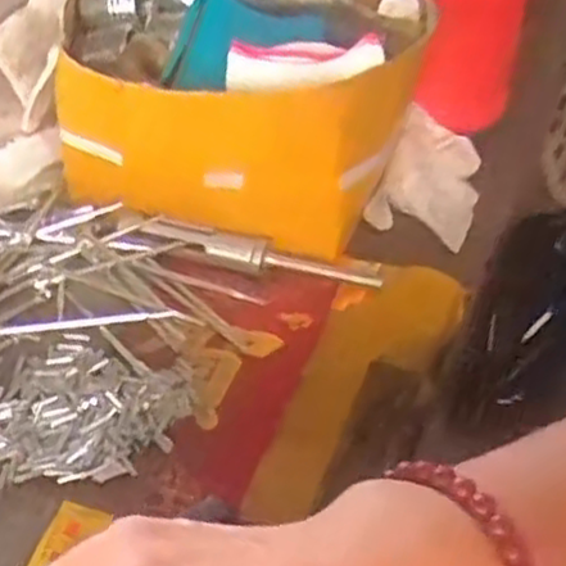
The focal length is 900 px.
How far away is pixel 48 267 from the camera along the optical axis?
1.457ft

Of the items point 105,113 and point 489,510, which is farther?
point 105,113

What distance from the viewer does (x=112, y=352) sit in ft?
1.33

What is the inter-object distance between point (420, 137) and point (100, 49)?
177mm

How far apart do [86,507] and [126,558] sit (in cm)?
11.0

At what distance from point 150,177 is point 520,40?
1.130ft

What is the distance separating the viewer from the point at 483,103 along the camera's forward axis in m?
0.75

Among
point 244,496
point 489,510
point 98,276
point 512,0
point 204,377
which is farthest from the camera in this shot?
point 512,0

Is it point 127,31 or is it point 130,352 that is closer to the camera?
point 130,352

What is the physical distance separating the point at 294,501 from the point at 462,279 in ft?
0.56

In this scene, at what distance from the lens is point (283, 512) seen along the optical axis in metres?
0.36

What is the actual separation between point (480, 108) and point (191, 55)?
34.3 centimetres

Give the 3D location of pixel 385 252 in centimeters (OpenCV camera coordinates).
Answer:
(5.2, -1.5, 48.1)

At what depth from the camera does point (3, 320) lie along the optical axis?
1.383 ft

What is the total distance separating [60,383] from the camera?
393 mm

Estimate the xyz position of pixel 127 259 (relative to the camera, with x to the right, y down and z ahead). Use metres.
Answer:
(-0.078, -0.012, 0.451)

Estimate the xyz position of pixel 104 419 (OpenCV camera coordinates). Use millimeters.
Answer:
(-75, 57, 373)

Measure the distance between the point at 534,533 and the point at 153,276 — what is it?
0.771ft

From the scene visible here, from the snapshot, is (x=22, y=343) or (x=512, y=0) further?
(x=512, y=0)

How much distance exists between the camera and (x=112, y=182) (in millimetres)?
464

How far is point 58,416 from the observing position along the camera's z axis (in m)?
0.38

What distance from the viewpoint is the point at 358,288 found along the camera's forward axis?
44.3 centimetres

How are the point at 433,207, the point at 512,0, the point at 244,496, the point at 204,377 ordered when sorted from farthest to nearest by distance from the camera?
the point at 512,0 → the point at 433,207 → the point at 204,377 → the point at 244,496
